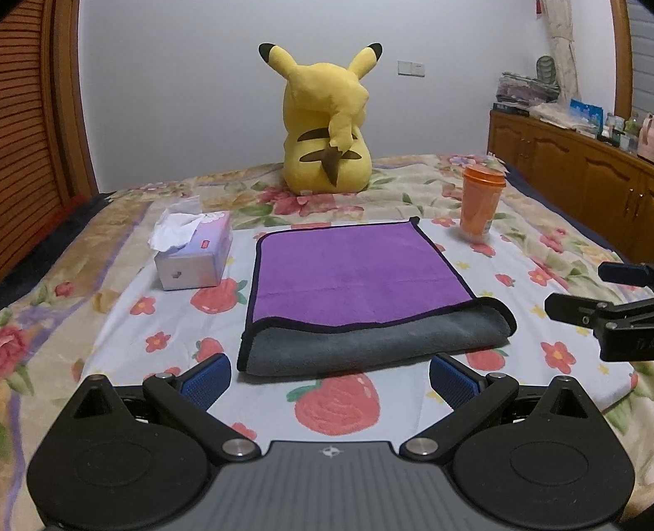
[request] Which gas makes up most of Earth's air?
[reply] Nitrogen
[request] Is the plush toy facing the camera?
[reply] No, the plush toy has its back to the camera.
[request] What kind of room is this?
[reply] It looks like a bedroom.
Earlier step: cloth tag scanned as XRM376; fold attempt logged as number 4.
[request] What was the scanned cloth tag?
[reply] XRM376
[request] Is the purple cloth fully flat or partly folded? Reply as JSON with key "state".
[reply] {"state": "partly folded"}
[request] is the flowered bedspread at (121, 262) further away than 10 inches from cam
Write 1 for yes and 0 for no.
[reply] 1
